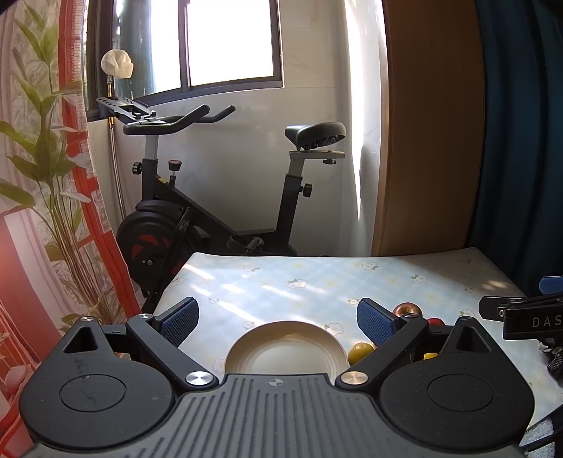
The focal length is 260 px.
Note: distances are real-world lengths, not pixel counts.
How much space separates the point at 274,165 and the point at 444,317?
3.232ft

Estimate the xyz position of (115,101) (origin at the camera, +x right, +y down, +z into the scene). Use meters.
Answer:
(-0.658, -0.551, 0.803)

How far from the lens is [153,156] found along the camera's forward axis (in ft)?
3.030

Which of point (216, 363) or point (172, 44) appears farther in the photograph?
point (172, 44)

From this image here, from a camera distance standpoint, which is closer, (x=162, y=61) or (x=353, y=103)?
(x=353, y=103)

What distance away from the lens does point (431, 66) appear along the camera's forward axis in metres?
0.464

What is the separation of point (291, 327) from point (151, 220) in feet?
2.726

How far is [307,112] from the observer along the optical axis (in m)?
1.091

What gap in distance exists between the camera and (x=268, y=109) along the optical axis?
108.9 cm

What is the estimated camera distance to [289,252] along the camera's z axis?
1123 mm

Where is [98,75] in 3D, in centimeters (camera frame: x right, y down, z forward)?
(-101.4, -91.5, 100.7)

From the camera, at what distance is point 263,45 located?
1.055m

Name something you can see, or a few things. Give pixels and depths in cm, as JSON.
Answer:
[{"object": "red patterned curtain", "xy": [53, 211], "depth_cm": 50.5}]

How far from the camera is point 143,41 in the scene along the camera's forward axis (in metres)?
1.003

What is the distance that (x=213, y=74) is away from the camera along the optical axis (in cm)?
114.1

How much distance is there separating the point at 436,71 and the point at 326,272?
23.55 inches

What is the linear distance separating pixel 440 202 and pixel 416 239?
0.130m
